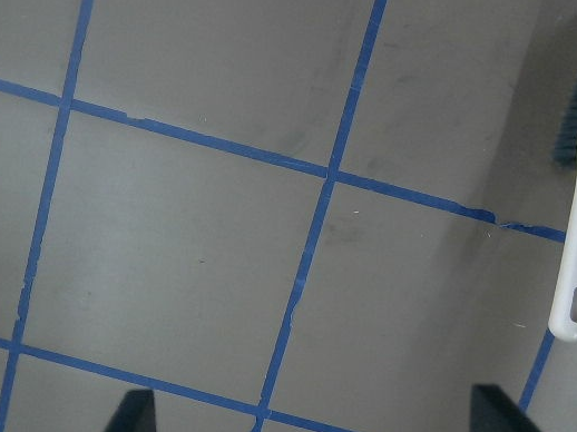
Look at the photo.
sideways move to the handle @ (570, 306) - right 214 mm
gripper approach distance the handle @ (570, 306) - 227 mm
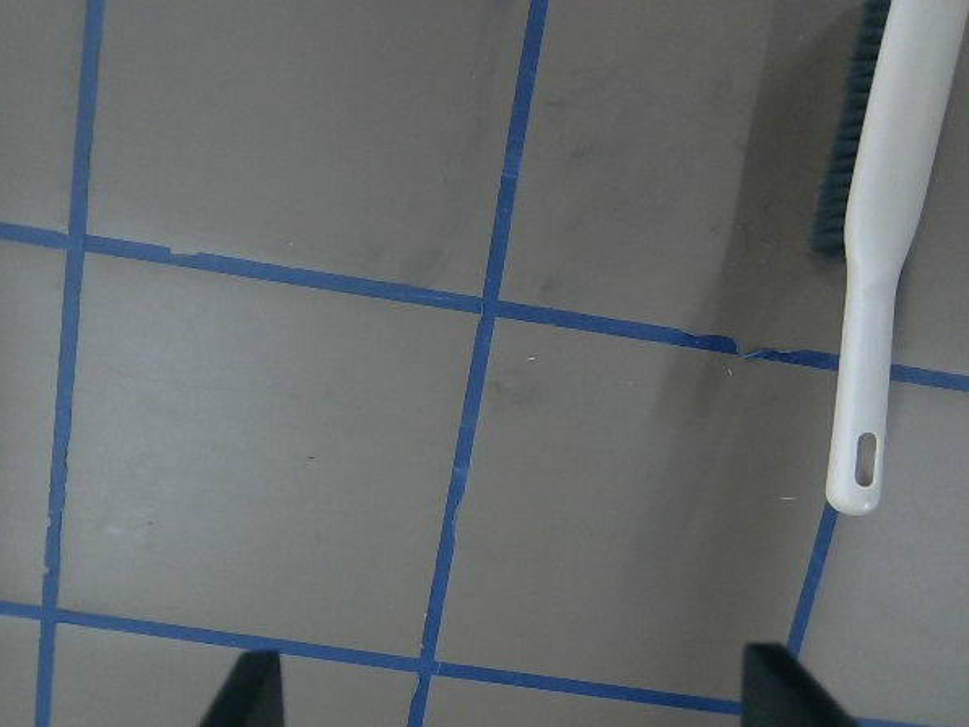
sideways move to the brush @ (909, 39) - right 218 mm
gripper approach distance the handle @ (862, 397) - 232 mm
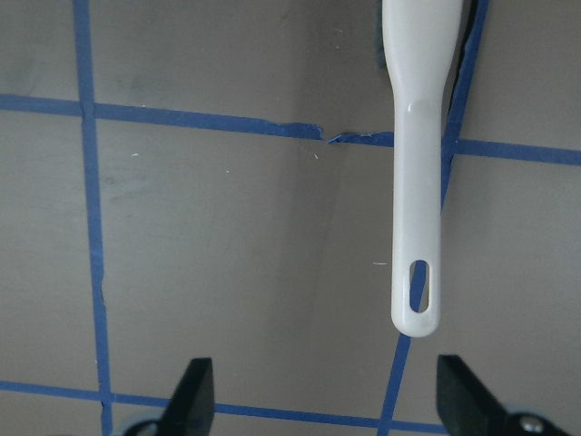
sideways move to the brush handle @ (420, 27) - right 49 mm
gripper approach distance the brush handle @ (420, 27) - 53 mm
